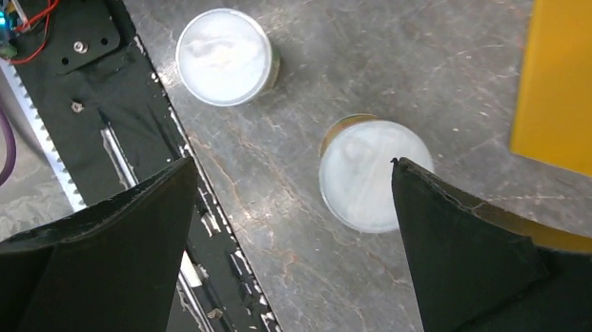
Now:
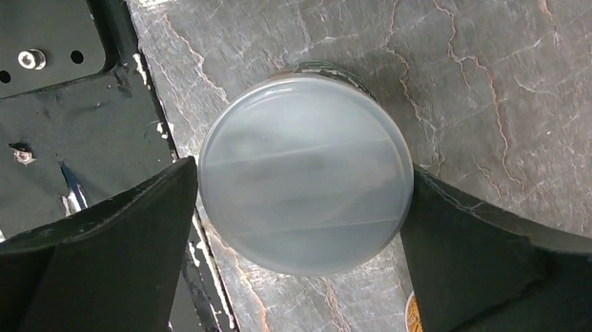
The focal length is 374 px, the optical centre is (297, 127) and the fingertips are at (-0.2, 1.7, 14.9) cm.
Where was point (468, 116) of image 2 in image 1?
[318, 31]
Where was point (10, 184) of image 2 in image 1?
[70, 127]
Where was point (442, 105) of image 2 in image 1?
[303, 27]
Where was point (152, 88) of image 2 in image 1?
[146, 54]
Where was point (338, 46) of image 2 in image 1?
[241, 8]
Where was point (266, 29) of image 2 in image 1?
[202, 8]
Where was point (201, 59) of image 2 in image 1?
[171, 32]
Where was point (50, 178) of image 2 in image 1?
[93, 119]
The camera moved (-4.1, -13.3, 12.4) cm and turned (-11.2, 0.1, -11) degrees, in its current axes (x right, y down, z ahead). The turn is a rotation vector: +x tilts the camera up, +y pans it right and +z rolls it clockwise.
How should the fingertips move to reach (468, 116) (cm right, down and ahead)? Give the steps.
Match in image 1: (318, 31)
Lens distortion: small
Without the rotation = (318, 31) rotated by (11.2, -0.1, 11) degrees = (345, -45)
Shift in y = -45 - 116 = -161 px
Pixels from centre = -45 - 127 = -172 px
Depth = (focal length × move down - pixels from centre × move ahead) / shift = (374 × (-13.3) - (-172) × 12.4) / (-161) = (-4974.2 - (-2132.8)) / (-161) = -2841.4 / (-161) = 17.6 cm
Right of the camera = (x - centre x) × depth / focal length = (468 - 297) × 17.6 / 374 = 8.0 cm
Down from the camera = (y - centre y) × depth / focal length = (116 - 127) × 17.6 / 374 = -0.5 cm
From the fingertips = (right, down, depth) - fingertips = (8.0, -0.5, 17.6) - (-0.2, 1.7, 14.9) = (8.2, -2.2, 2.7) cm
Between the fingers? no
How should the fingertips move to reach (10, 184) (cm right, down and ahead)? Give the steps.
Match in image 1: (70, 127)
Lens distortion: small
Without the rotation = (70, 127) rotated by (11.2, -0.1, 11) degrees = (73, 8)
Shift in y = 8 - 184 = -176 px
Pixels from centre = 8 - 127 = -119 px
Depth = (focal length × move down - pixels from centre × move ahead) / shift = (374 × (-13.3) - (-119) × 12.4) / (-176) = (-4974.2 - (-1475.6)) / (-176) = -3498.6 / (-176) = 19.9 cm
Right of the camera ≈ -15.5 cm
Down from the camera ≈ 3.0 cm
From the fingertips = (right, down, depth) - fingertips = (-15.5, 3.0, 19.9) - (-0.2, 1.7, 14.9) = (-15.3, 1.3, 5.0) cm
Between the fingers? no
